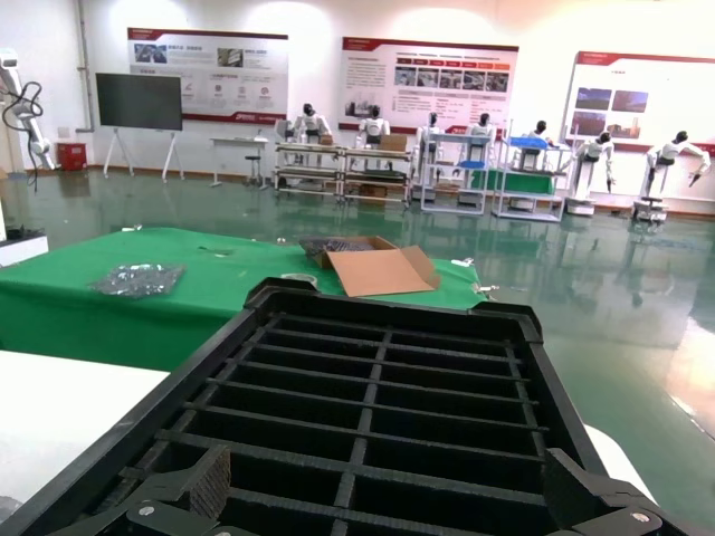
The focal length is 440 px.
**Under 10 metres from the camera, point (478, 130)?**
Yes

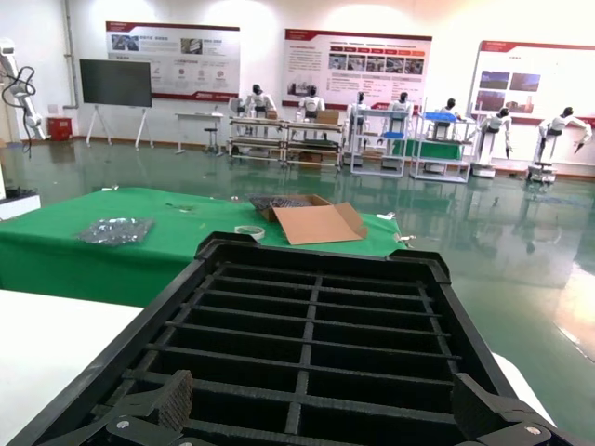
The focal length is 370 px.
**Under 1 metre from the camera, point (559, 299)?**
No

